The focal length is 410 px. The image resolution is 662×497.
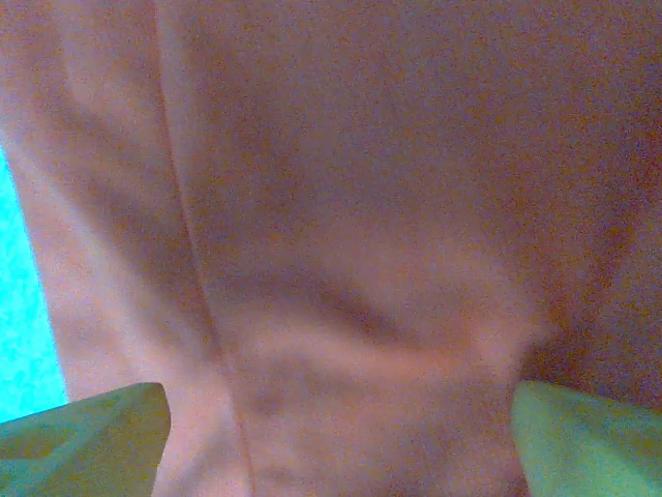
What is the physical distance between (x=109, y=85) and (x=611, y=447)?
0.147m

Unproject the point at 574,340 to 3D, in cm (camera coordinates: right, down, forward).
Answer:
(5.8, 2.1, 9.6)

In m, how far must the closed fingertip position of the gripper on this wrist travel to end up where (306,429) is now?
0.038

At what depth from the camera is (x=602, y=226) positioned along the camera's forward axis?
3.50 inches

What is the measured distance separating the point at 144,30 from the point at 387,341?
0.109 meters

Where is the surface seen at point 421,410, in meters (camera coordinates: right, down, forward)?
(0.025, 0.043, 0.111)

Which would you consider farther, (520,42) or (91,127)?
(91,127)

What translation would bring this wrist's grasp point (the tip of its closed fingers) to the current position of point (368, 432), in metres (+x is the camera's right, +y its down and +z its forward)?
(0.009, 0.018, 0.025)

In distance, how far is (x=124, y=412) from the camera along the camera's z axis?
0.252 feet

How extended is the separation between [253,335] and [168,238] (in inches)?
1.57

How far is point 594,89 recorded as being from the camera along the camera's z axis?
84 millimetres

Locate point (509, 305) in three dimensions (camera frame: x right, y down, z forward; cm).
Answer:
(4.3, 1.3, 9.9)

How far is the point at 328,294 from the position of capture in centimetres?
11.2

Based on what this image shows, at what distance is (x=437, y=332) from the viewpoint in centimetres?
10.5

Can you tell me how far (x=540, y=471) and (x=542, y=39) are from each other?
90mm

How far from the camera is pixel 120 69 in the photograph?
0.117 m

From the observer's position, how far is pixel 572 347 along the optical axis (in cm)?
9.6

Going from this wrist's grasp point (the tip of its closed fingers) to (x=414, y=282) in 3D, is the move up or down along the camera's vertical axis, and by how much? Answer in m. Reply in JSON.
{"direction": "up", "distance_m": 0.027}

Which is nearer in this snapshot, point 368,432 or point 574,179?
point 574,179

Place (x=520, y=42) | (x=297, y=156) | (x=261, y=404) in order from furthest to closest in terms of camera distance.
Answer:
(x=261, y=404) → (x=297, y=156) → (x=520, y=42)

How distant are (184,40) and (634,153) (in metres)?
0.113

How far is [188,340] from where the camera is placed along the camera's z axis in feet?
0.427

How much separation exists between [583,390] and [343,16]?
10.7 centimetres

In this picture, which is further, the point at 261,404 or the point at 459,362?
the point at 261,404

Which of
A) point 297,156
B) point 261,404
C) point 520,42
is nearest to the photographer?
point 520,42

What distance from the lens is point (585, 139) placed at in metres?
0.087

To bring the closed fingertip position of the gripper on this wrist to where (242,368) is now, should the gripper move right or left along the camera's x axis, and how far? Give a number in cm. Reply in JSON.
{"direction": "left", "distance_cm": 2.9}
